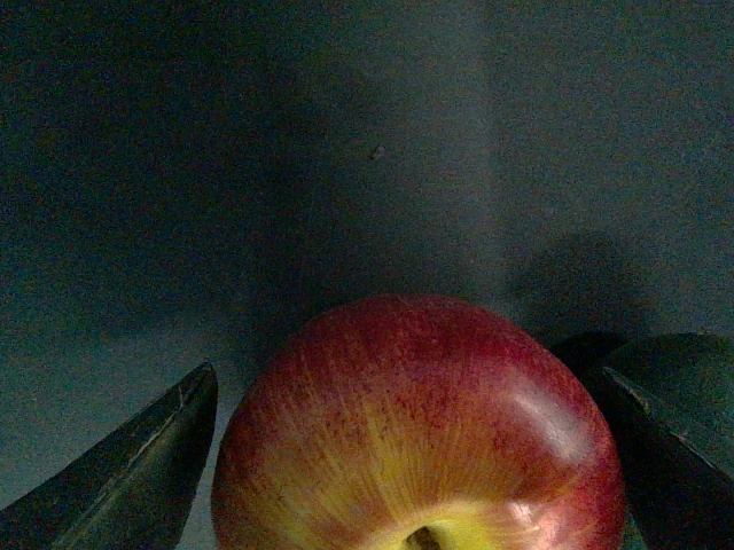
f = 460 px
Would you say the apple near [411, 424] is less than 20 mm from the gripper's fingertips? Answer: No
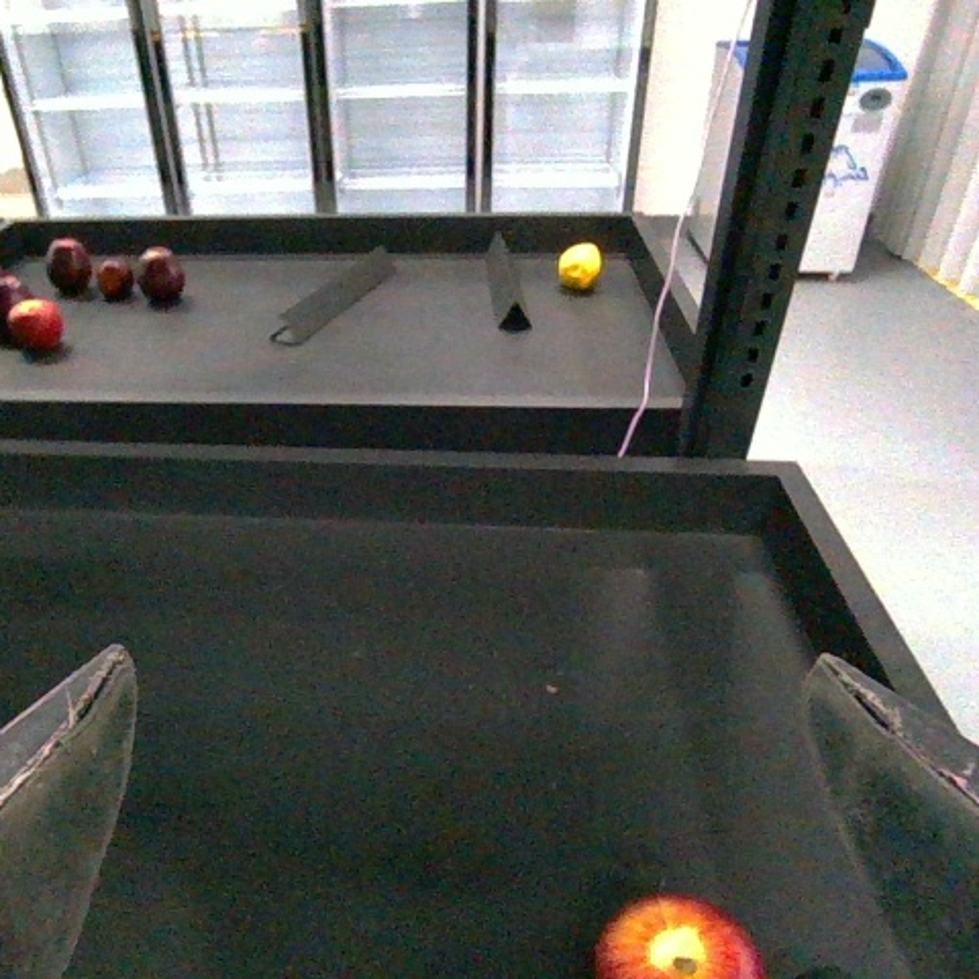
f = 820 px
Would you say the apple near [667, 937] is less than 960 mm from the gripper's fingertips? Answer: Yes
